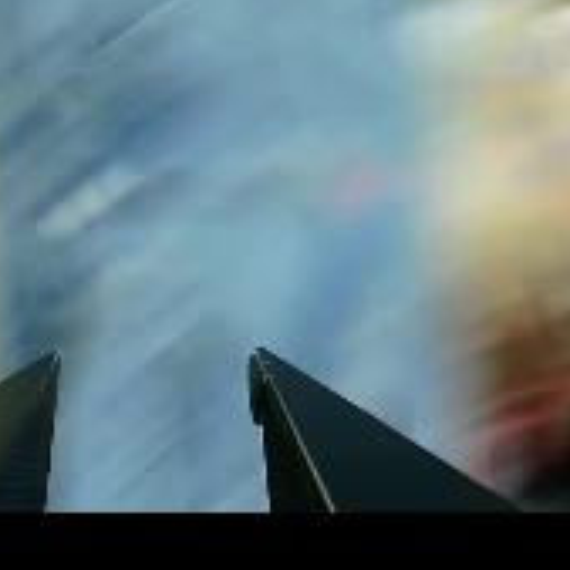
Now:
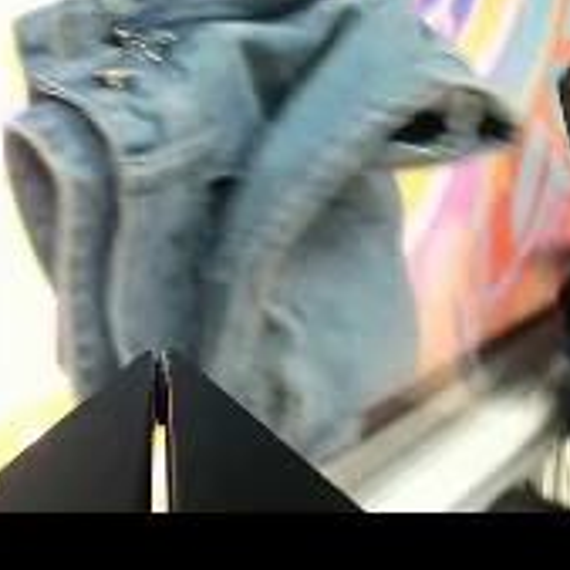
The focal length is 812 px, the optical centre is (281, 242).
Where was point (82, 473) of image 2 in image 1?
on the gripper
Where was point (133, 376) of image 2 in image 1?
on the gripper
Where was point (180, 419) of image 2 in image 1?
on the gripper
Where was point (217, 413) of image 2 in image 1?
on the gripper
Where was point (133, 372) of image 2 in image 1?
on the gripper
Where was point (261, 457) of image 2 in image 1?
on the gripper
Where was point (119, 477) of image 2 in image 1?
on the gripper
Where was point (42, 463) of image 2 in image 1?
on the gripper
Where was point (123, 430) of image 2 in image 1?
on the gripper
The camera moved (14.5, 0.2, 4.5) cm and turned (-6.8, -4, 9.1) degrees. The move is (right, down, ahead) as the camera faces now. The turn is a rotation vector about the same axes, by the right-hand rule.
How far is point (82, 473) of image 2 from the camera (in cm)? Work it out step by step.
Same point in image 1: it moves with the camera, so can't triangulate
Depth ≈ 10.7 cm
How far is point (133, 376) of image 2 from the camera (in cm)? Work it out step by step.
Same point in image 1: it moves with the camera, so can't triangulate
Depth ≈ 14.5 cm
